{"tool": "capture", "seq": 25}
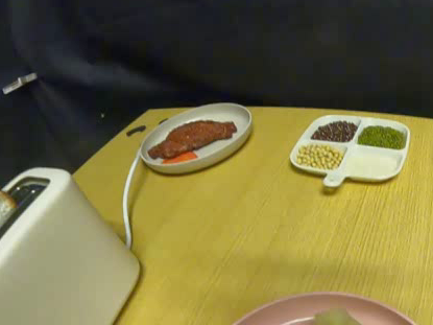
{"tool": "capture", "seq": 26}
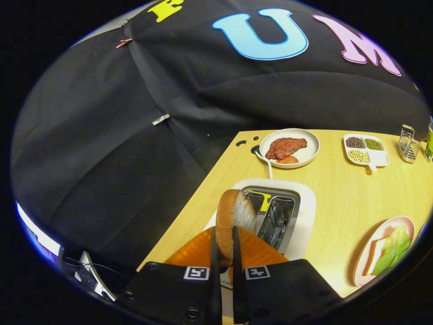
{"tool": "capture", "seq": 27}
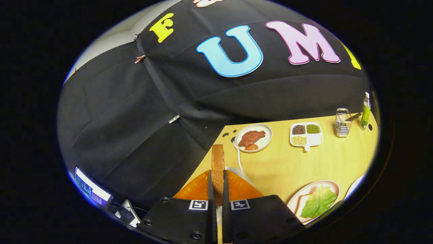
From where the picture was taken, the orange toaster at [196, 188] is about 9.2 cm away.
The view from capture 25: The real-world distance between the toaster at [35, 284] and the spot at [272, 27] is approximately 59.9 cm.
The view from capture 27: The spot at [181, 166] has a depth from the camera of 87.4 cm.
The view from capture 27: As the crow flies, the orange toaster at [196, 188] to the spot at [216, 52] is 67.3 cm.
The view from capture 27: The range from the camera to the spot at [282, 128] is 52.4 cm.
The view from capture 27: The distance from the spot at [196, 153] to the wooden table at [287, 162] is 83.2 cm.
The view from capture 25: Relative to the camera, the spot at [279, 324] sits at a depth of 25.1 cm.
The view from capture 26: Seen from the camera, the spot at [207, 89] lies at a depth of 64.1 cm.
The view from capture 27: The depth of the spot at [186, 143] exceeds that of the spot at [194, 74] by 29.3 cm.
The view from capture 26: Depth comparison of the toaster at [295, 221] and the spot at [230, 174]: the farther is the spot at [230, 174].
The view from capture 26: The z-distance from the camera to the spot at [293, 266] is 5.5 cm.
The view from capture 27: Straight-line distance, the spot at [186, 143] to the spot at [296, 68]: 101.5 cm.
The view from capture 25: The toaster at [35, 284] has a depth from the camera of 25.3 cm.
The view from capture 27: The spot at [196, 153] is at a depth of 101.7 cm.
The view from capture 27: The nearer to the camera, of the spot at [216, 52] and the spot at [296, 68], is the spot at [296, 68].
